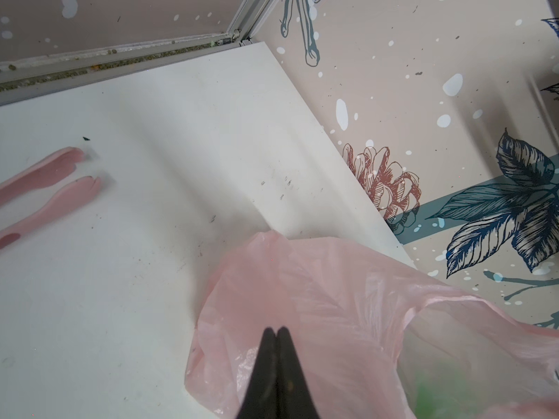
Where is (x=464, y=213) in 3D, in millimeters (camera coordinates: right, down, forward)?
(423, 9, 550)

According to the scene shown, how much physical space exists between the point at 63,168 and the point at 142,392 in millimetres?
188

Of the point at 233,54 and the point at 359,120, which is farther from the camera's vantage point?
the point at 359,120

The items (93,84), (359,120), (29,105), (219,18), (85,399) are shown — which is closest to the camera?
(85,399)

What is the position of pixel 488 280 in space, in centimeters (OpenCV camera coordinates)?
(52.8, 16.7, 61.1)

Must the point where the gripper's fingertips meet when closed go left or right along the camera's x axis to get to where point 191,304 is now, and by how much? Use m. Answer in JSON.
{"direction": "left", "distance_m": 0.088}

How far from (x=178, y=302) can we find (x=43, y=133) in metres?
0.19

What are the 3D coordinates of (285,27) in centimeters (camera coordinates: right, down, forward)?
(1.2, -36.0, 48.9)

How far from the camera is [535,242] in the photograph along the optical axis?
0.52 metres

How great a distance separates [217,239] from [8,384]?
0.604 ft

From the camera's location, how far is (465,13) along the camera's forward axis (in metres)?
0.38

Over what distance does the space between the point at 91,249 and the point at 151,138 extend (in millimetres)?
130

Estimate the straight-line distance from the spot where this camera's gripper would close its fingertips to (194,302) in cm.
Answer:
17.9

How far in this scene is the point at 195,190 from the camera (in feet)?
0.94

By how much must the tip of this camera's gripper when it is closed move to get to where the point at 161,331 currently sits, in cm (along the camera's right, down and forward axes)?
(-10.7, 5.8, 12.4)

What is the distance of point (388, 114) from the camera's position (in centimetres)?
50.3

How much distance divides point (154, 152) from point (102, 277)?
0.13 meters

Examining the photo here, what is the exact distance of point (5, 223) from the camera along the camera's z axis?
6.78 inches

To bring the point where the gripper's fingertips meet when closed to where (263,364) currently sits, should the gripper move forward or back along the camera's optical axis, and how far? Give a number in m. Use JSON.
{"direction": "back", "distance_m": 0.021}

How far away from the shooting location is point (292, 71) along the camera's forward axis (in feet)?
1.75

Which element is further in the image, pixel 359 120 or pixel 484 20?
pixel 359 120

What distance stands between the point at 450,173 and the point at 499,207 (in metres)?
0.12

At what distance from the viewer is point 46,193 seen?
0.19 metres

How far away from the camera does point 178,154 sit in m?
0.29

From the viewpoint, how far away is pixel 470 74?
41.6 centimetres

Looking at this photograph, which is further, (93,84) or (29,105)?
(93,84)

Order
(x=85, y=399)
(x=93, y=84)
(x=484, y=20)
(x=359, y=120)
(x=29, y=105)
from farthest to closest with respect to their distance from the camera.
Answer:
(x=359, y=120) > (x=484, y=20) > (x=93, y=84) > (x=29, y=105) > (x=85, y=399)
